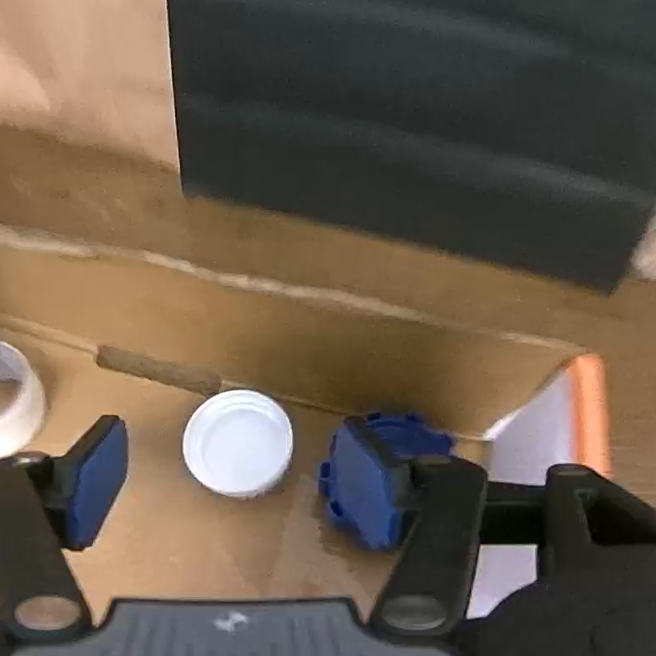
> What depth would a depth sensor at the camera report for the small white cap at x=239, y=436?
Roughly 9.2 inches.
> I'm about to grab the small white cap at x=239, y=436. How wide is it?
Roughly 1.6 inches.
